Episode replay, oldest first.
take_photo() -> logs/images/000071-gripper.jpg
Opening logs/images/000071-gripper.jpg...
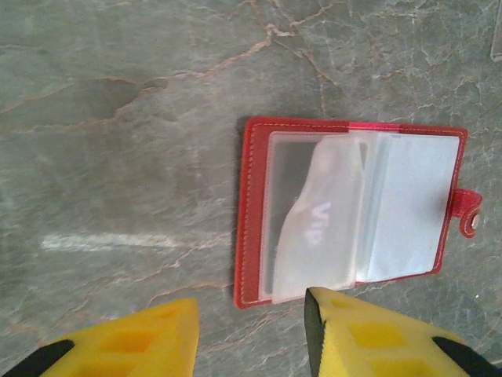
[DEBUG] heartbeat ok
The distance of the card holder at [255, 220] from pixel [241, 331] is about 7.3 centimeters.
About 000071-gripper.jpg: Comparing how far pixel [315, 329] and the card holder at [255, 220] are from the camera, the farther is the card holder at [255, 220].
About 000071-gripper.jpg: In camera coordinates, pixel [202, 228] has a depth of 15.7 centimeters.
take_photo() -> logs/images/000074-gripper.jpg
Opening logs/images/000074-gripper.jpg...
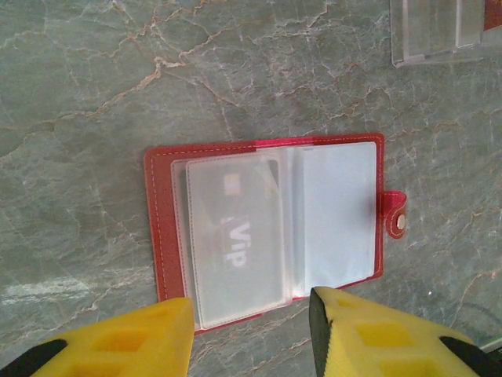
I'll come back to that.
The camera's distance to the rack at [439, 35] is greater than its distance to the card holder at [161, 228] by 6.7 centimeters.
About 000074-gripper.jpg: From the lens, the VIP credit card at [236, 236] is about 16.7 centimeters away.
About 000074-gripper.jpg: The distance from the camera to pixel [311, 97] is 18.5 centimeters.
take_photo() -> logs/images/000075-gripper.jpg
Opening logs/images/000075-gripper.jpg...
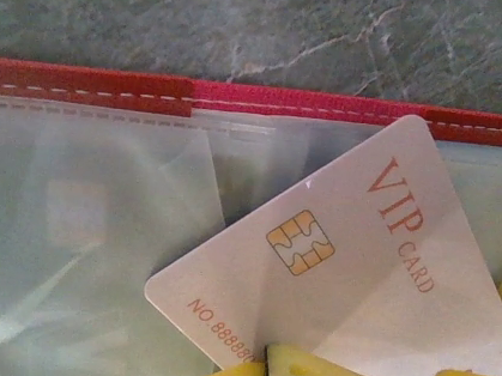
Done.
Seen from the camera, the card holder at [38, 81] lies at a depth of 6.8 centimeters.
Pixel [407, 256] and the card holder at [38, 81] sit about 7.1 centimeters from each other.
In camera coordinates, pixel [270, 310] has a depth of 8.8 centimeters.
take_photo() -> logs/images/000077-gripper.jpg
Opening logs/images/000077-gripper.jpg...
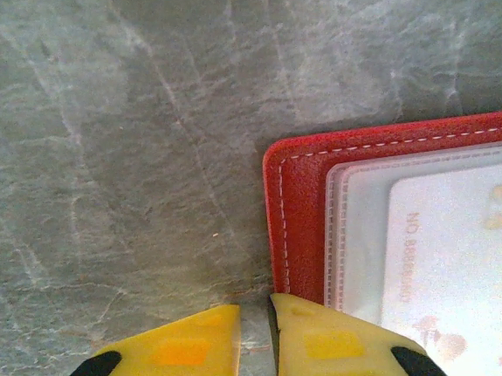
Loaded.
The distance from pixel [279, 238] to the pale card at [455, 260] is 4.6 centimeters.
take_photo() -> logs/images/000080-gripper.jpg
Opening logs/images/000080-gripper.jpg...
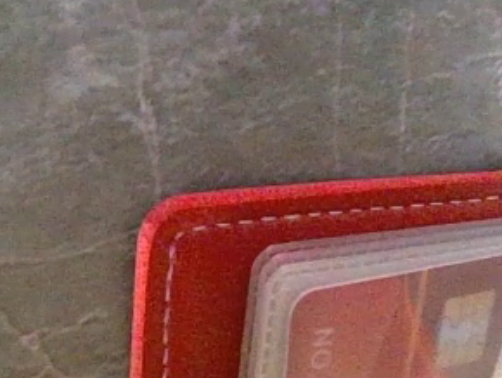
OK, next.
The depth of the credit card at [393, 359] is 9.1 centimeters.
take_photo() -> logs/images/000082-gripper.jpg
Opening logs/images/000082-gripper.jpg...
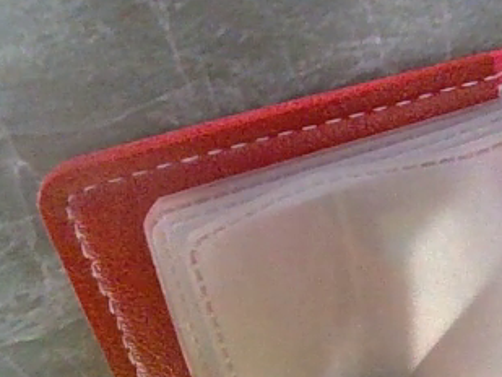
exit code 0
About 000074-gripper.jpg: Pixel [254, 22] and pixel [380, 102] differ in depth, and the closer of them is pixel [254, 22].
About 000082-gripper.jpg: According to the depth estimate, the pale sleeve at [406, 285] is 8.1 centimeters from the camera.
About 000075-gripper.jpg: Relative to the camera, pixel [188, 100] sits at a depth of 7.5 centimeters.
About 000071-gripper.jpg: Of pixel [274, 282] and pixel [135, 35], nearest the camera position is pixel [135, 35].
